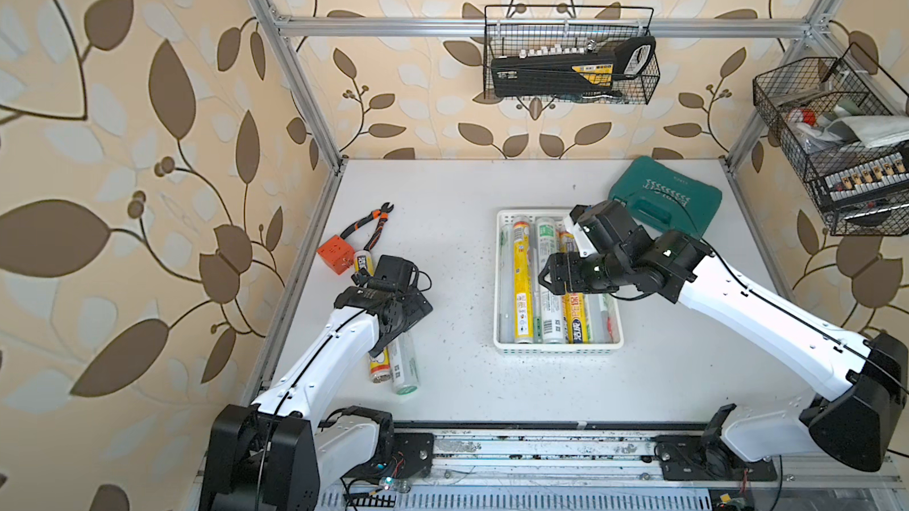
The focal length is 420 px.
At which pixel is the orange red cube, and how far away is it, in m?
(335, 253), 0.969 m
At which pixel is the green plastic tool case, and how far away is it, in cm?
(659, 194), 108.9 cm
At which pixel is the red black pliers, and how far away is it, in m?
(382, 214), 1.095 m
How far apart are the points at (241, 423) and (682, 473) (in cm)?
70.4
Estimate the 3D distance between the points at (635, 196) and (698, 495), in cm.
63.0
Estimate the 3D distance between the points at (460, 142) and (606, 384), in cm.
73.7
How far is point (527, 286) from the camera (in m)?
0.896
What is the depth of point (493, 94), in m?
0.897
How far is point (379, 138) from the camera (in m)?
1.200
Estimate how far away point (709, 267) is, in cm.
50.8
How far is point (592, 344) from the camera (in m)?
0.856
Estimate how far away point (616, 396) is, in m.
0.832
